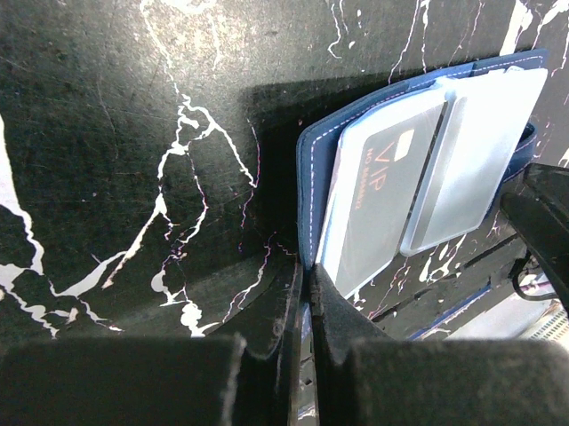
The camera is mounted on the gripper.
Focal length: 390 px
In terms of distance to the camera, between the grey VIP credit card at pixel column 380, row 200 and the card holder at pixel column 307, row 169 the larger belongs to the grey VIP credit card.
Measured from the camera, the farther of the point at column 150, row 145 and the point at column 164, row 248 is the point at column 164, row 248.
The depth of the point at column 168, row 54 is 95 mm.
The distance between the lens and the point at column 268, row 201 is 142 mm.
